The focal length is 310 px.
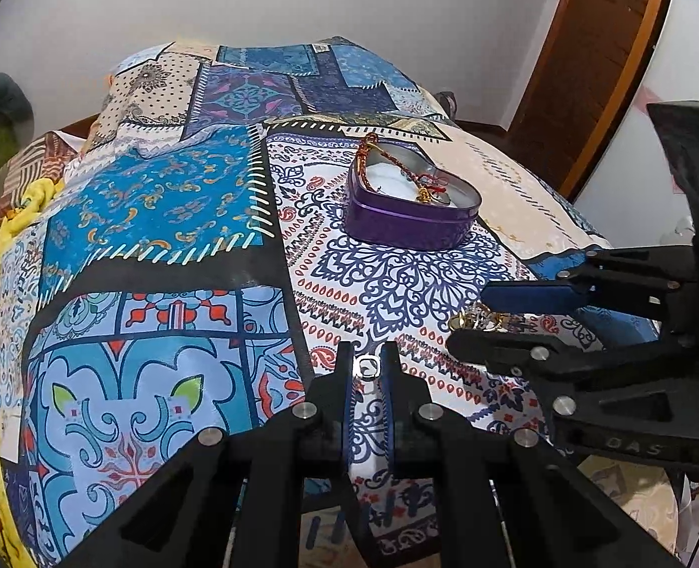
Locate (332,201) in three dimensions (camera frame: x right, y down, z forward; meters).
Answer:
(-0.013, -0.059, 0.215)

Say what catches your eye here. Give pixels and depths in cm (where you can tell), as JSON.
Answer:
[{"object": "purple heart-shaped tin", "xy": [409, 225], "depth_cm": 18.3}, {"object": "small silver ring", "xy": [368, 367]}, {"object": "bedspread", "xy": [169, 232], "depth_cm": 18.0}, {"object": "wooden door", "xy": [595, 52]}]

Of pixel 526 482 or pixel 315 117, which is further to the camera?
pixel 315 117

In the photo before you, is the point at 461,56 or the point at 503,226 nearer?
the point at 503,226

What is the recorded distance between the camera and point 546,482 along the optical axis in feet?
0.153

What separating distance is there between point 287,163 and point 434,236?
140 millimetres

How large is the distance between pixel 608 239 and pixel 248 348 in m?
1.290

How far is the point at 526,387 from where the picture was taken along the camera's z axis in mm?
134

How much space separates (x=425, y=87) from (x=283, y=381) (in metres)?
1.874

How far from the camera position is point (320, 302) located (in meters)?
0.172

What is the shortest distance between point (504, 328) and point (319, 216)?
0.459 feet

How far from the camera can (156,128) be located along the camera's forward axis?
0.371 m

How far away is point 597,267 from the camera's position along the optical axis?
12.7cm

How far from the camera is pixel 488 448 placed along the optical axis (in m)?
0.064

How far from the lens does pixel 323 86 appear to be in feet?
1.868

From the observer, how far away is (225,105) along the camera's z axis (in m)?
0.436

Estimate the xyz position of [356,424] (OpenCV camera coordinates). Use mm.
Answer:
(2, 63, 127)

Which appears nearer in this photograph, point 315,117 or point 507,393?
point 507,393
